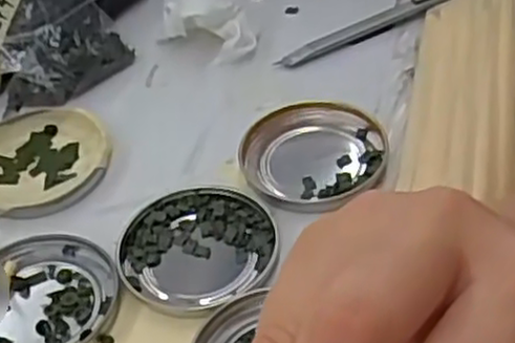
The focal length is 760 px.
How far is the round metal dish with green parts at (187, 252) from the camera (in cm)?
38.4
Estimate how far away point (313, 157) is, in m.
0.413
